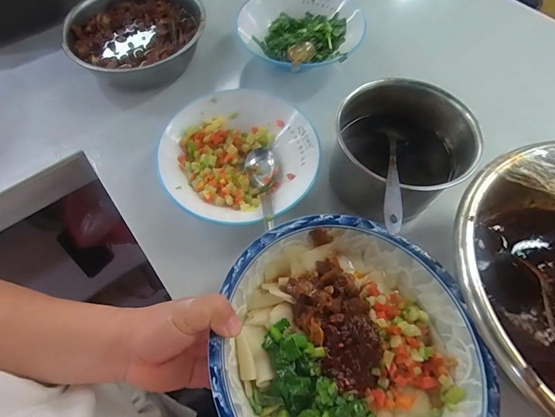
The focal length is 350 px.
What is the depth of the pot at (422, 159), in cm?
42.0
